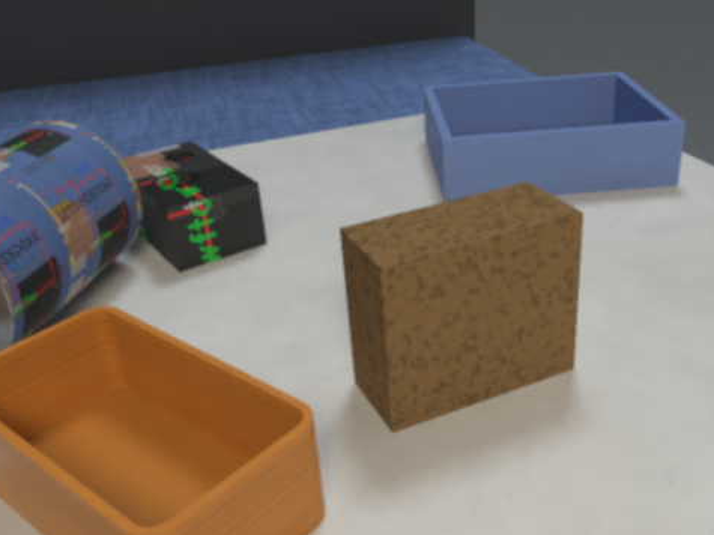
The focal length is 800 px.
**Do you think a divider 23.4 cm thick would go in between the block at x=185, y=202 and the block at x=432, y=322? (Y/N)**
N

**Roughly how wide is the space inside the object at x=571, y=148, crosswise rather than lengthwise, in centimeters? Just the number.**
9.9

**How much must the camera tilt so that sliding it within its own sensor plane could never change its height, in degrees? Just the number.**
62

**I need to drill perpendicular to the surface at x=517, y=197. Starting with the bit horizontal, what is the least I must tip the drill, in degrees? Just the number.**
90

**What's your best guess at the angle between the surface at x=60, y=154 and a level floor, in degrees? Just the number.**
33

